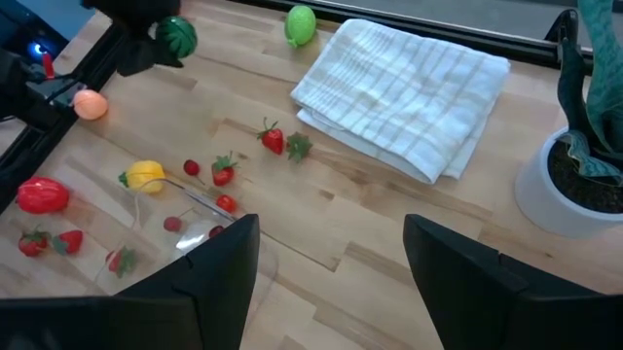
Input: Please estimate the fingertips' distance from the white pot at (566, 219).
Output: 30.4 cm
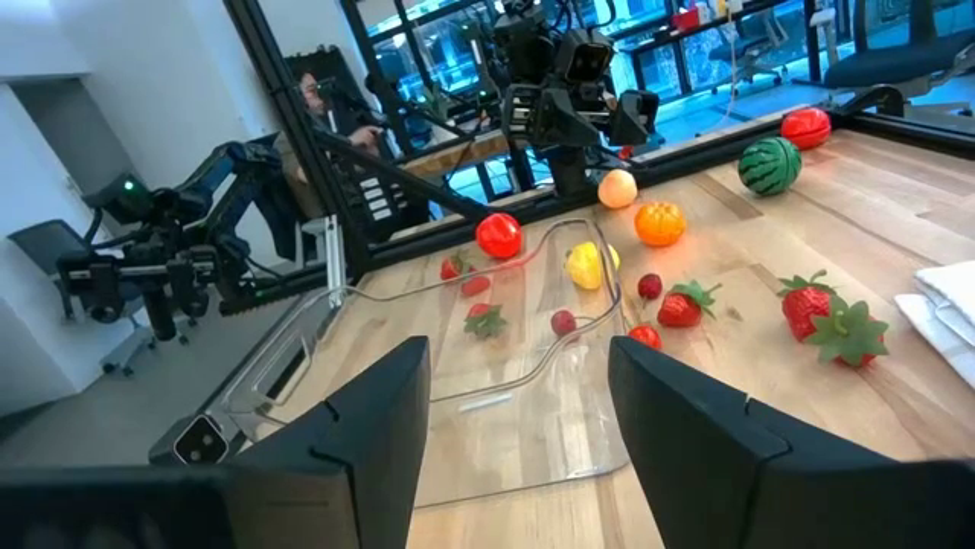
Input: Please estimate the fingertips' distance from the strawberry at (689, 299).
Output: 31.8 cm
